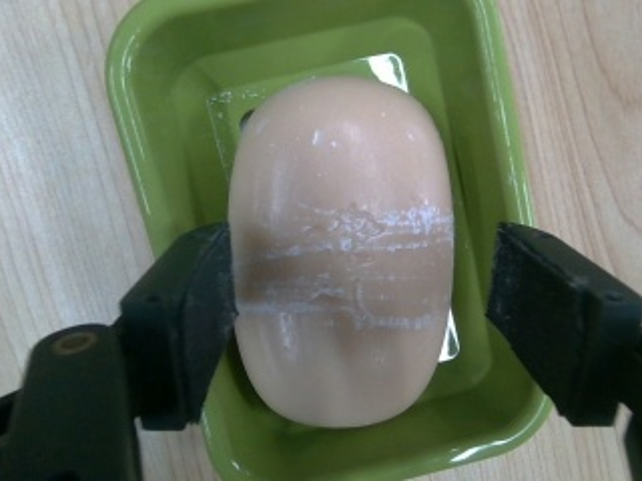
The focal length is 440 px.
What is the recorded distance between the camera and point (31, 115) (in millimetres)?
134

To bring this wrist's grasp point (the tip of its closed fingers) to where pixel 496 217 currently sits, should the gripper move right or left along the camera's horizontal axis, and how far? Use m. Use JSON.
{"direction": "right", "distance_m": 0.034}

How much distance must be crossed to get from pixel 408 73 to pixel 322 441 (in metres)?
0.110

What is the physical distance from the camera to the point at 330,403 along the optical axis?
0.098 metres

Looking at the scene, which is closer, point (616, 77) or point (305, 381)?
point (305, 381)

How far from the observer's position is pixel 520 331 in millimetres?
85

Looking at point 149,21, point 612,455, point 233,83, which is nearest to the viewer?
point 149,21

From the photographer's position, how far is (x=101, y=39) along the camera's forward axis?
13.2 centimetres

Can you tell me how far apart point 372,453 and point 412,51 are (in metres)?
0.115

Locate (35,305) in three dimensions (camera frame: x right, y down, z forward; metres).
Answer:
(-0.089, 0.020, 0.139)

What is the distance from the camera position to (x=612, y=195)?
0.464 feet

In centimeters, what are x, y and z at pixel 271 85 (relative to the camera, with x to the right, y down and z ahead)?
(-1.4, -4.6, 13.0)

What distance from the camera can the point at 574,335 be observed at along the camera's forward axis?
7.0 centimetres

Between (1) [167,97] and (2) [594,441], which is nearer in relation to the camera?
(1) [167,97]

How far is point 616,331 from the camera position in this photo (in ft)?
0.215

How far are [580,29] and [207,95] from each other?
11.9 cm

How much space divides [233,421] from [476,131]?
99mm

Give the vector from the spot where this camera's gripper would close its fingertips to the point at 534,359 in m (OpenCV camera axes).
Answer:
(0.027, 0.016, -0.031)

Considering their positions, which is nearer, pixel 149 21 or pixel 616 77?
pixel 149 21

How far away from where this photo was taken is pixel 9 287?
0.139 metres

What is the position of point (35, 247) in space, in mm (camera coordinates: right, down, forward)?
(-88, 2, 138)

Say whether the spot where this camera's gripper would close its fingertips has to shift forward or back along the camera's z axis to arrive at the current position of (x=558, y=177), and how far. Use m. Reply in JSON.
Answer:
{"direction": "forward", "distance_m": 0.028}

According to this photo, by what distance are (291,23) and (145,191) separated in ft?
0.206

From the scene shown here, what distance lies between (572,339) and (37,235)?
14.7 centimetres

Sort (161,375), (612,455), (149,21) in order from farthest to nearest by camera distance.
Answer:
(612,455), (149,21), (161,375)

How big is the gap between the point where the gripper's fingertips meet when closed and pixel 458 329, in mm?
43

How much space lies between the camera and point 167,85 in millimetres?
116
